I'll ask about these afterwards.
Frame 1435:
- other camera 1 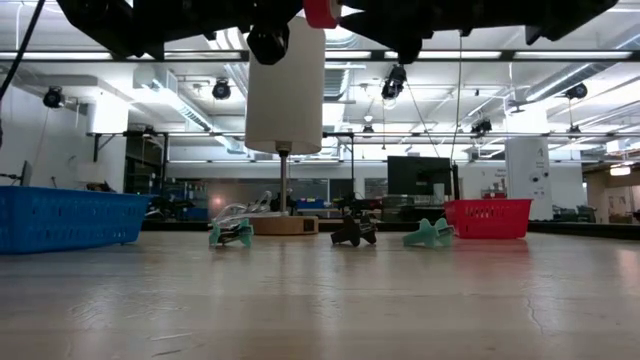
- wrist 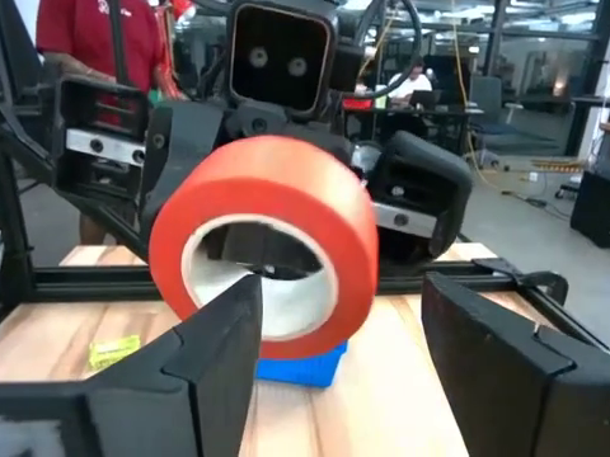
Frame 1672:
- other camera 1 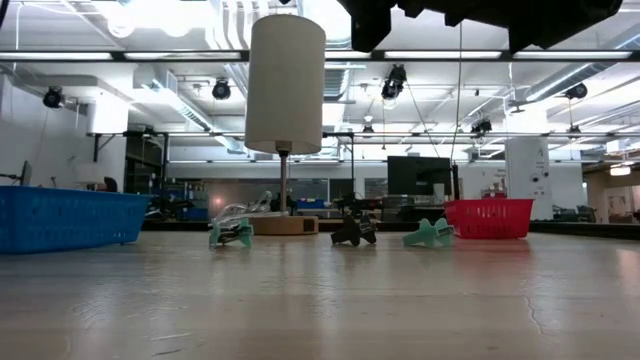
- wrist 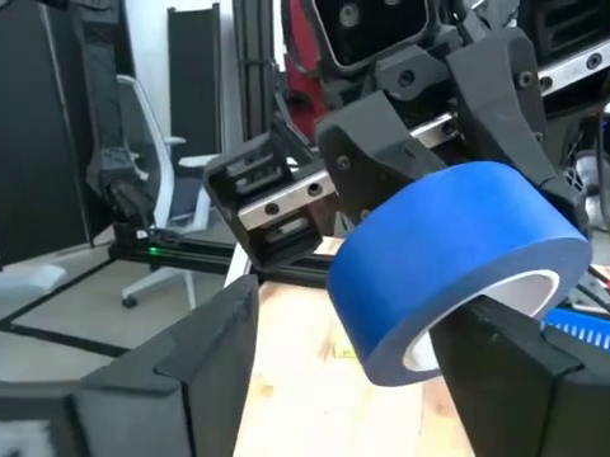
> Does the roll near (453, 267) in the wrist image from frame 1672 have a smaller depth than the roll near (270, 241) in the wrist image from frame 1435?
Yep
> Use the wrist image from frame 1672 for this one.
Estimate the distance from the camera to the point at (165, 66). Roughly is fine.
10 feet
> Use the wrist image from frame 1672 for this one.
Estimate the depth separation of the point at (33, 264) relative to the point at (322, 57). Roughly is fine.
8 feet
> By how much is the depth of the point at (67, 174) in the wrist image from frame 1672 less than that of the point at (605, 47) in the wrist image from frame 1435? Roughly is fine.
5 feet
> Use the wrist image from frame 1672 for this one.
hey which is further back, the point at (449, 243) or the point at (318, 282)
The point at (318, 282)
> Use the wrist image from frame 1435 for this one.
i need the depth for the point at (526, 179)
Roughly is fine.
14 feet
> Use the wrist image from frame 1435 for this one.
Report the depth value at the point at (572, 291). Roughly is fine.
8 feet
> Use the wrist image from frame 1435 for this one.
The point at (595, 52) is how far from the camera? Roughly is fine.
14 feet
